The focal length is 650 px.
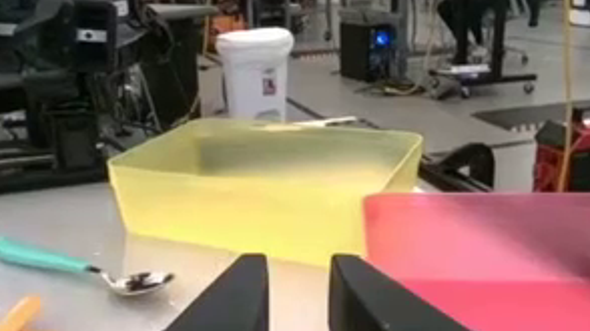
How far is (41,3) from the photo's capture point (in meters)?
0.547

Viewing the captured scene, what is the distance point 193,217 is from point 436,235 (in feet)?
0.676

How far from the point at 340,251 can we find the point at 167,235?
6.40 inches

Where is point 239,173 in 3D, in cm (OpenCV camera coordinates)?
(-6.5, 0.9, 73.7)

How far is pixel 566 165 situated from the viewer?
2503 mm

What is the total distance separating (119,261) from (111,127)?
0.846ft

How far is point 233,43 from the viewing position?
3876 mm

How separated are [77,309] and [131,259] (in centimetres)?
8.6

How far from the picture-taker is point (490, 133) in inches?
152.28

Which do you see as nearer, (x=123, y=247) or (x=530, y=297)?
(x=530, y=297)

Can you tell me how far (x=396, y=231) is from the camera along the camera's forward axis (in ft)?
1.623

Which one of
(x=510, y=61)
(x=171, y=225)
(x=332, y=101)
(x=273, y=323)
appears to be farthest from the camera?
(x=510, y=61)

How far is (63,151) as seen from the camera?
722mm

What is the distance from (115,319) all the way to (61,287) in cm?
7.2

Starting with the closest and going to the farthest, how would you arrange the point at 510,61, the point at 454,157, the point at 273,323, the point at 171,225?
the point at 273,323, the point at 171,225, the point at 454,157, the point at 510,61

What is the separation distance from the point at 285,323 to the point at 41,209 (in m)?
0.335

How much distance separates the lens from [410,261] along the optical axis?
19.65 inches

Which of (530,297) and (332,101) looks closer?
(530,297)

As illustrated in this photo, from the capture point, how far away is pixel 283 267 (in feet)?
1.731

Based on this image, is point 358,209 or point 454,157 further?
point 454,157

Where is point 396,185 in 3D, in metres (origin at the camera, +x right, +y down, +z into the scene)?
(0.086, 0.018, 0.579)

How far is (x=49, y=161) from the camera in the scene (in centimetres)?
75.3

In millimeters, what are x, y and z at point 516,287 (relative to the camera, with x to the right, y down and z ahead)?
(160, 90, 489)
